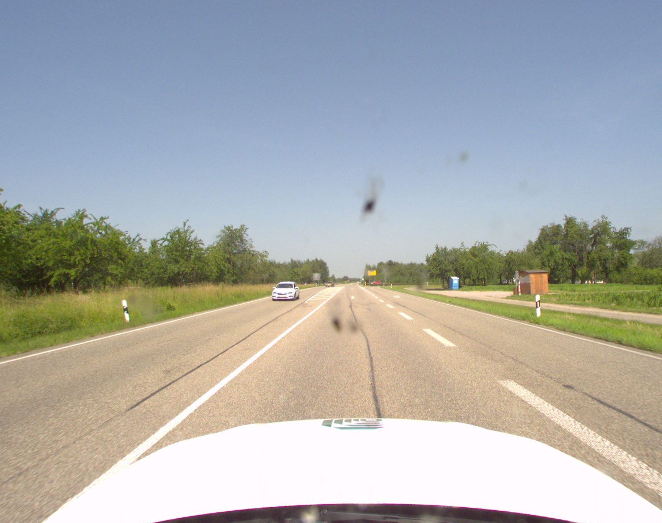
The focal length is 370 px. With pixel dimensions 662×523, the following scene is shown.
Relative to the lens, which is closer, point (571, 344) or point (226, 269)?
point (571, 344)

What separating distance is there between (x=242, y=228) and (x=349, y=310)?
148 feet

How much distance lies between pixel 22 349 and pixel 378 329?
8.85 meters

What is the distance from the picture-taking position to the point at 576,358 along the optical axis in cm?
662

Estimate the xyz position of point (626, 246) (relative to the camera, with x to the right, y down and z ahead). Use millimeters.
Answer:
(56083, -2735, 68061)

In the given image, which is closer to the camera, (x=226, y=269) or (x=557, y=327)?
(x=557, y=327)

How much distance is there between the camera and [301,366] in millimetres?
6568

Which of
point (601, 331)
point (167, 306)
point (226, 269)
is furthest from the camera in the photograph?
point (226, 269)

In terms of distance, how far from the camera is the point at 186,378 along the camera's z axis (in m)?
5.90

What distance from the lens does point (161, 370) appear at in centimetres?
651

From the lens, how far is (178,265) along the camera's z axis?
39777mm

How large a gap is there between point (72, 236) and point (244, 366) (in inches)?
1228

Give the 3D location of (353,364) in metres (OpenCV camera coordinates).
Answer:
(0.41, 1.79, 6.43)

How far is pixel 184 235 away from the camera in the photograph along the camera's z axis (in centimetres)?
4061

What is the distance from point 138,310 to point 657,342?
19.2 metres

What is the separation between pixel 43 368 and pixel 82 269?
27415mm

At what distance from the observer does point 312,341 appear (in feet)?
30.3

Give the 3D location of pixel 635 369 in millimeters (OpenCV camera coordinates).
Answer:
(5016, 1750, 5803)

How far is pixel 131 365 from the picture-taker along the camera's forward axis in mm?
7002

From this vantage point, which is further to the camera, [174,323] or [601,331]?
[174,323]

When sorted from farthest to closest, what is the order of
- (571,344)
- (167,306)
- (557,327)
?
1. (167,306)
2. (557,327)
3. (571,344)

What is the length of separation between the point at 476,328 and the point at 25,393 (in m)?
10.4

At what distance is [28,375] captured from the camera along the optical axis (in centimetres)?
636
